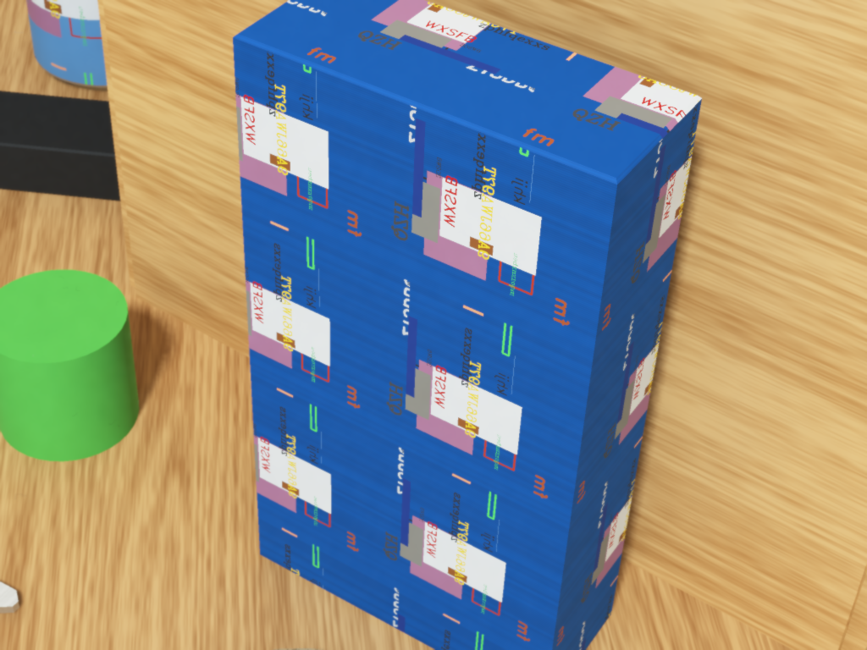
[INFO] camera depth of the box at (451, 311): 34.5 centimetres.
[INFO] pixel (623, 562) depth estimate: 45.0 centimetres.
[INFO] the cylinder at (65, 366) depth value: 44.8 centimetres.
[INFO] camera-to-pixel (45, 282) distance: 47.4 centimetres.
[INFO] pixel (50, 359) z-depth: 44.7 centimetres.
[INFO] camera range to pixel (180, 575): 44.0 centimetres.
